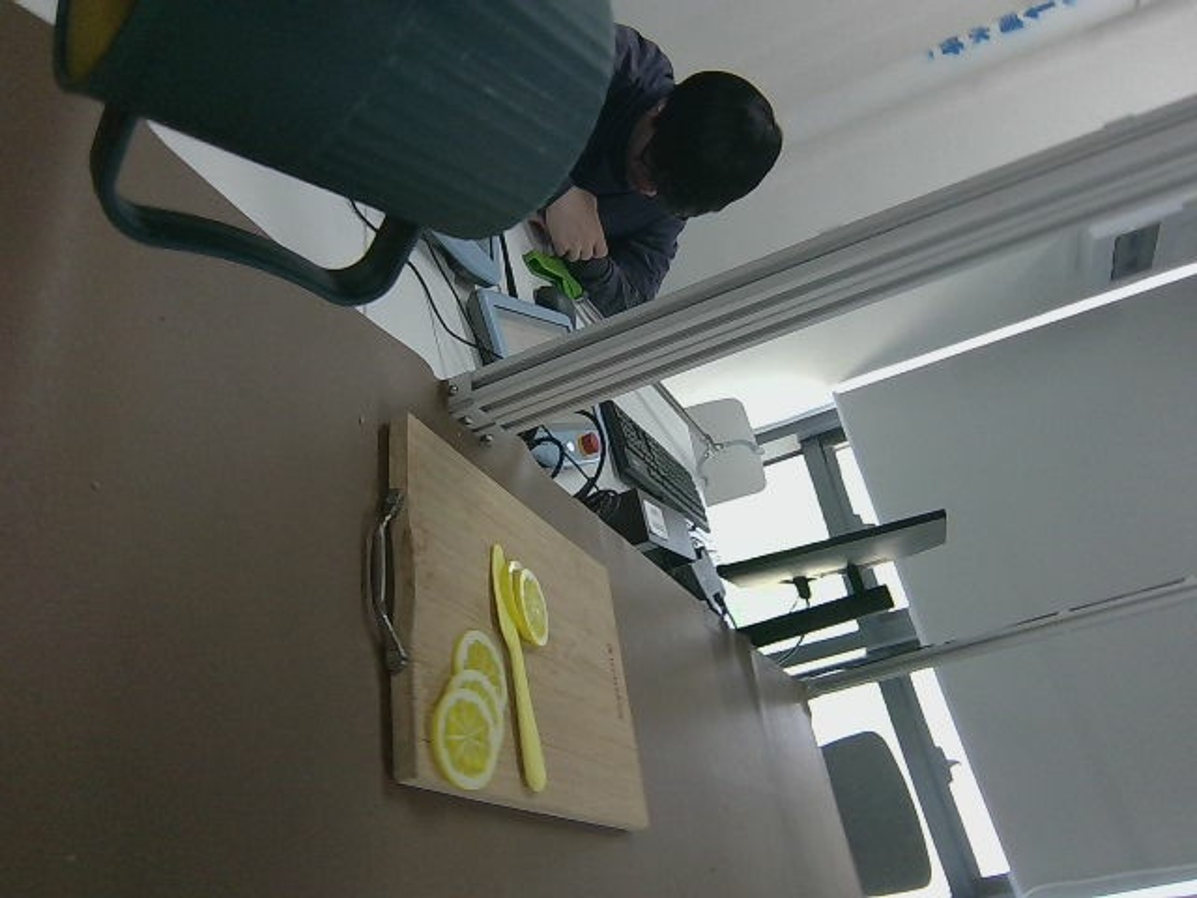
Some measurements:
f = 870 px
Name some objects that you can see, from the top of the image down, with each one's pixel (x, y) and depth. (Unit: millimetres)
1. green cloth: [554, 270], 1398 mm
2. black keyboard: [636, 455], 1448 mm
3. wooden cutting board: [449, 521], 597 mm
4. black power supply box: [653, 528], 1251 mm
5. black computer monitor: [865, 547], 1245 mm
6. lemon slice: [530, 612], 640 mm
7. lemon slice: [474, 650], 560 mm
8. lemon slice: [472, 680], 537 mm
9. lemon slice: [462, 741], 507 mm
10. yellow knife: [532, 756], 578 mm

